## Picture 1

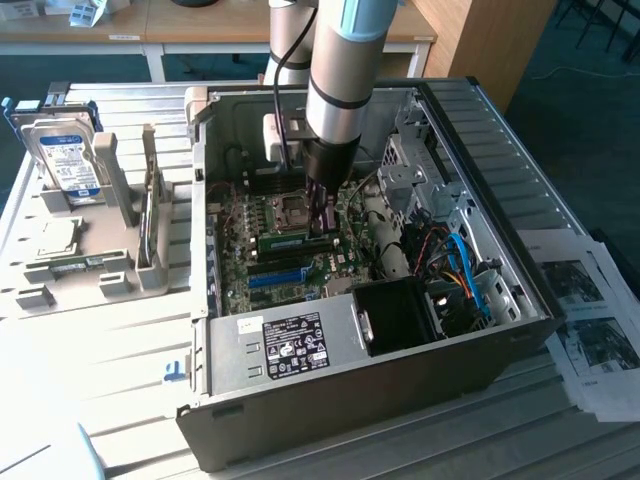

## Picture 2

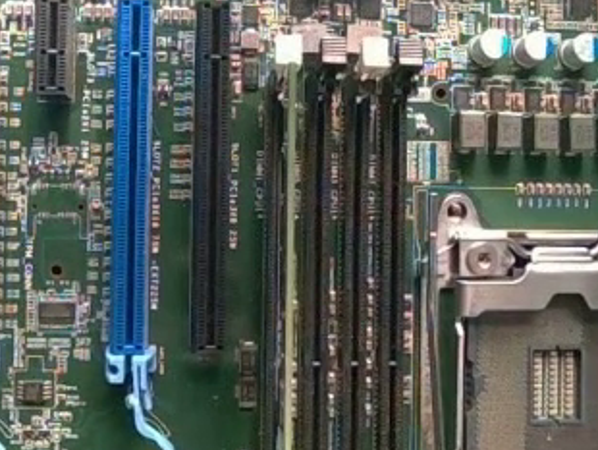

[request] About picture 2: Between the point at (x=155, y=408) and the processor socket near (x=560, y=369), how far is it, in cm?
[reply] Somewhere around 11.1 centimetres.
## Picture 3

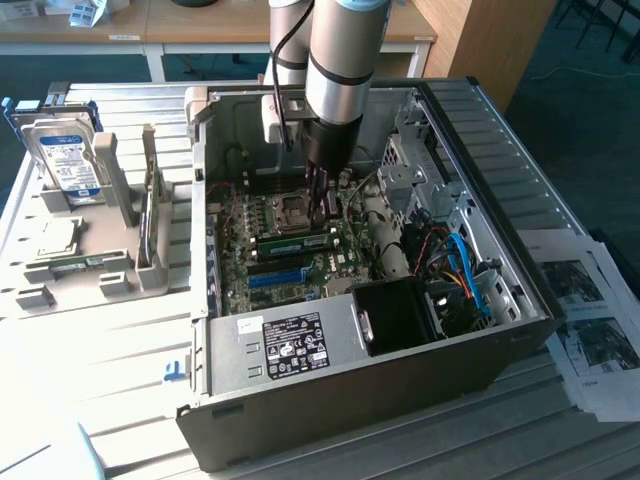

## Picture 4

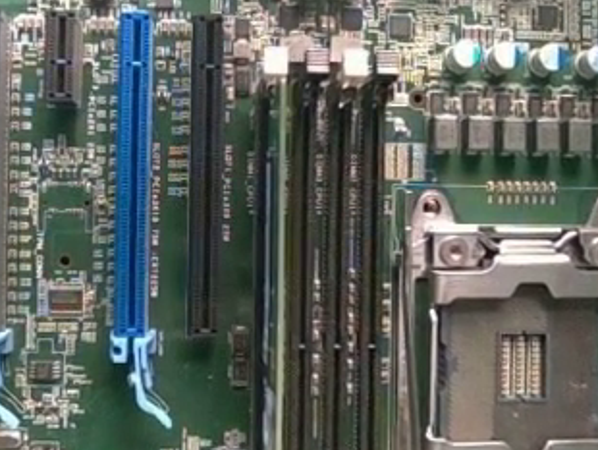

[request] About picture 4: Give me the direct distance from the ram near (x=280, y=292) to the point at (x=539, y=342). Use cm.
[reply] 8.5 centimetres or so.
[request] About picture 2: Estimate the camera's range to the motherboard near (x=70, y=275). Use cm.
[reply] Roughly 19.8 centimetres from the viewpoint.
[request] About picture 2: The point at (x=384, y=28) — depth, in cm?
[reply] It's 20.9 centimetres away.
